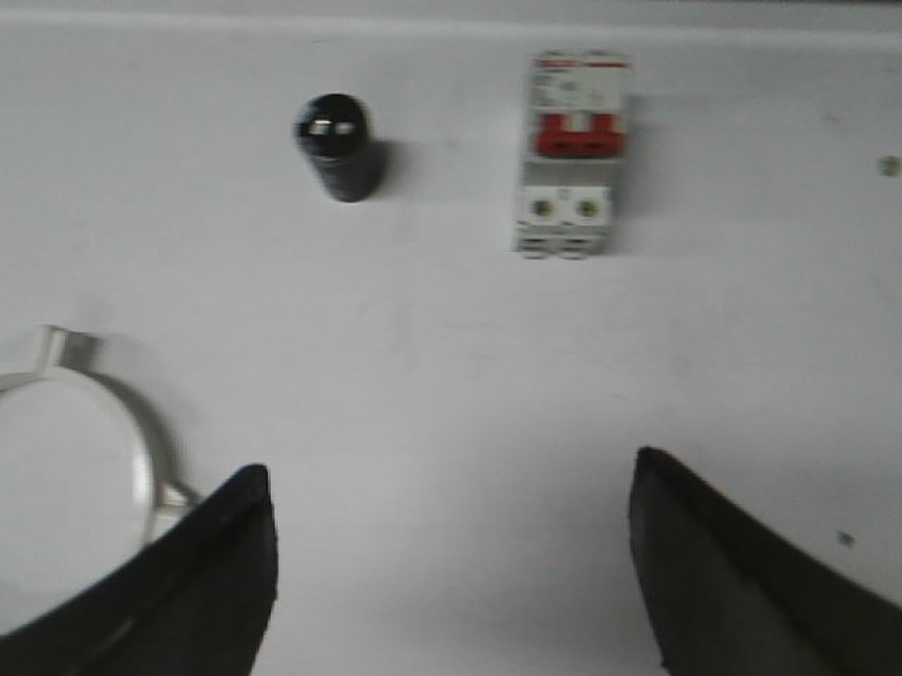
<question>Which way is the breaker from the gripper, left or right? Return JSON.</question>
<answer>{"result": "right"}</answer>
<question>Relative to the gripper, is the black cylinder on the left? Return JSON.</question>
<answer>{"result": true}</answer>
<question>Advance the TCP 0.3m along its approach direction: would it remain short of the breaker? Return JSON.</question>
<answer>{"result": false}</answer>
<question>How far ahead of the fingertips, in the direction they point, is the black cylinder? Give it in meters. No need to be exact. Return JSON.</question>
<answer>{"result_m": 0.19}</answer>
